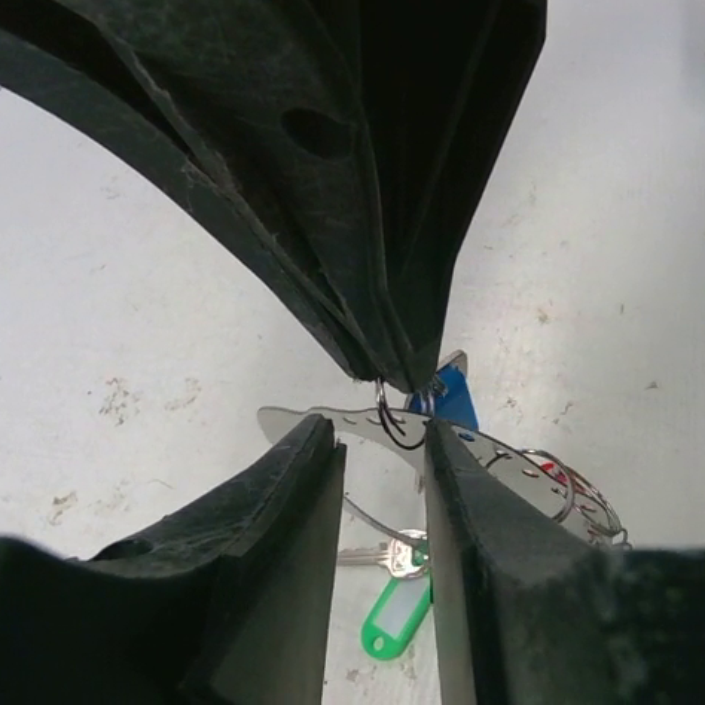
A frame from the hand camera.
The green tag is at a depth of 0.30 m.
